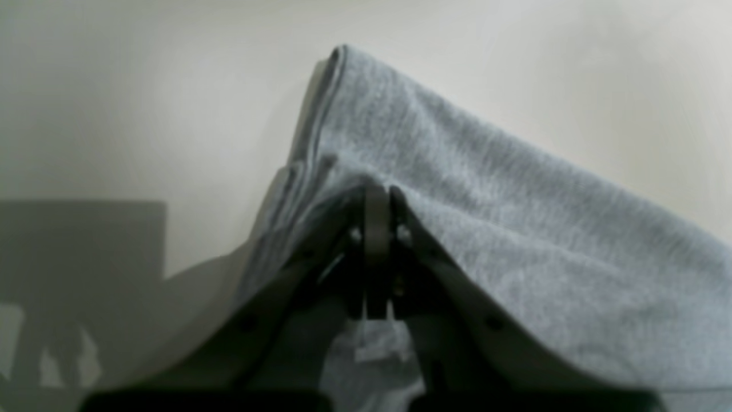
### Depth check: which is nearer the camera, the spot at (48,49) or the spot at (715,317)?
spot at (48,49)

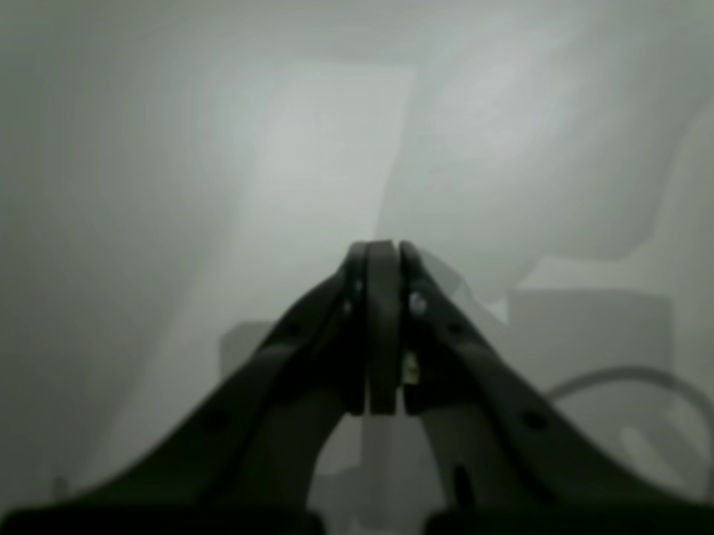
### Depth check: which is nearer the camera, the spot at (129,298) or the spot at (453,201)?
spot at (453,201)

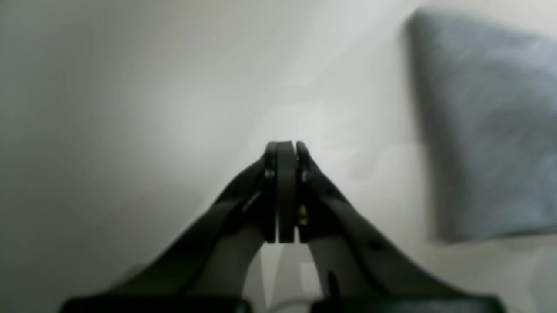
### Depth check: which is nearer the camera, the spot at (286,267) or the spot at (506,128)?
spot at (286,267)

